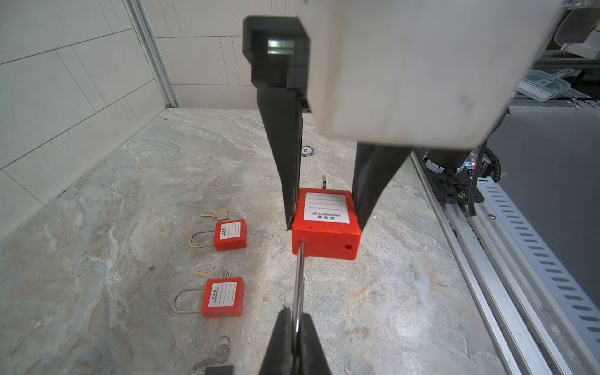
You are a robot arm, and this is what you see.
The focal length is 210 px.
How far back from the lens is the red padlock near (326, 227) (mm)?
=> The red padlock near (326, 227) lies at roughly 114 millimetres from the camera.
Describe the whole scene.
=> A gripper with black fingers holds a red padlock with a white label above a marbled grey-beige surface. Two more red padlocks with keys lie on the surface to the left, and a dark object is partly visible at the bottom edge. Pale tiled panels stand at the back and left, while metal rails and some equipment are on the right.
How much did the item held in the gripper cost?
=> The photo can't show what it cost, so I can't tell.
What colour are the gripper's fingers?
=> The gripper's fingers are black.
Quick check: width of the red padlock near (326, 227) (mm)?
=> To fit around the red padlock near (326, 227), the fingers should spread 35 millimetres.
